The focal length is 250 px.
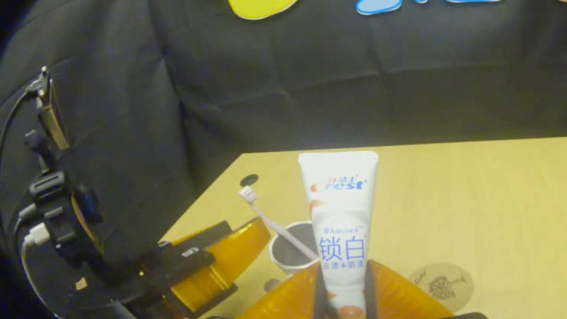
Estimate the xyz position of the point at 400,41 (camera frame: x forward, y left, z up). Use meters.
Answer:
(0.455, -0.257, 0.321)

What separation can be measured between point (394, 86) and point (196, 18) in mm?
736

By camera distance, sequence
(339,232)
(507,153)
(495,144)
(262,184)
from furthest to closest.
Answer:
(262,184), (495,144), (507,153), (339,232)

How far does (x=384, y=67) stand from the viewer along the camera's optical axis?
1.696ft

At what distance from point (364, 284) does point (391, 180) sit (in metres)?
0.354

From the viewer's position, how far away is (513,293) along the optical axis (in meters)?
0.135

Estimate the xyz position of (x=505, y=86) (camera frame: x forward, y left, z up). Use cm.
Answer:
(35.3, -49.1, 19.9)

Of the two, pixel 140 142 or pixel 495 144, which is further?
pixel 140 142

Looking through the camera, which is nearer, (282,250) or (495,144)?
(282,250)

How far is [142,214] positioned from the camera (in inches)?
33.27

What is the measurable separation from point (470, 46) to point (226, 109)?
0.787m

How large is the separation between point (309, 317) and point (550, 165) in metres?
0.513

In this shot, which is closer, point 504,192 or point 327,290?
point 327,290

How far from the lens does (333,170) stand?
0.107 meters

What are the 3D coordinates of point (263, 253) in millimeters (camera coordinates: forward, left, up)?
(380, 40, -178)

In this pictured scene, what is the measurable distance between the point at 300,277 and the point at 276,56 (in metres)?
0.676

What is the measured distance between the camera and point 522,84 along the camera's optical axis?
322 mm

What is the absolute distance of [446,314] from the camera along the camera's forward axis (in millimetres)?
62

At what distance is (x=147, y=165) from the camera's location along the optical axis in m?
0.818

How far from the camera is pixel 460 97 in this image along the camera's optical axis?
17.40 inches

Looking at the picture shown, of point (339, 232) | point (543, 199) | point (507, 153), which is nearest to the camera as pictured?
point (339, 232)

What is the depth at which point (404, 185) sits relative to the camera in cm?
39.8

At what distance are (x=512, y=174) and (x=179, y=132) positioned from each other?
1.073m
